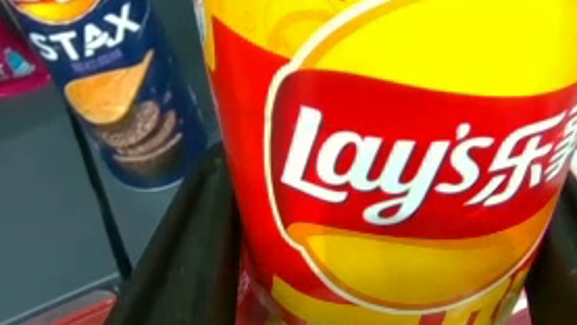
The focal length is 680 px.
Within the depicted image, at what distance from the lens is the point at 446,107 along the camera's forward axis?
0.069 meters

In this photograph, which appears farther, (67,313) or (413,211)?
(67,313)

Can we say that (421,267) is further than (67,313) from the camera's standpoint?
No

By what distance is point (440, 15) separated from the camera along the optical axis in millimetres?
63

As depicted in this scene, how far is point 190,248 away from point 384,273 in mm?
26

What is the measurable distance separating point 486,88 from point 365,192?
0.060 feet

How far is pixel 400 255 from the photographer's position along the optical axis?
0.083m

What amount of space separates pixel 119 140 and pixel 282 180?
29.8 centimetres

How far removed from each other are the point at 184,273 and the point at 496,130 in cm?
4.3

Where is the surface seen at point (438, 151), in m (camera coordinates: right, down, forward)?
(0.017, -0.001, 0.073)

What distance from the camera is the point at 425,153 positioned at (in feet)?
0.239

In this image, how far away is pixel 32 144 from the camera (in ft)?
1.419

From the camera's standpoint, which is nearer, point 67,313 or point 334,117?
point 334,117

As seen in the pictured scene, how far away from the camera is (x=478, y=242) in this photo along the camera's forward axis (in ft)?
0.270

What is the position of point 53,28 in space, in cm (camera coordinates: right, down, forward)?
(-10.1, -5.8, 30.3)

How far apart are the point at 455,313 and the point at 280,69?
0.144 ft

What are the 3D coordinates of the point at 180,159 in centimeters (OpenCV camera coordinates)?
(-5.9, -0.2, 38.8)

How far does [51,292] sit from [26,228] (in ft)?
0.163

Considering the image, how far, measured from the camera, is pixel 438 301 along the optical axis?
0.089 metres

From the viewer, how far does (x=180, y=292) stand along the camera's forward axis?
0.086 meters

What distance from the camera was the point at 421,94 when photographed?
0.069m
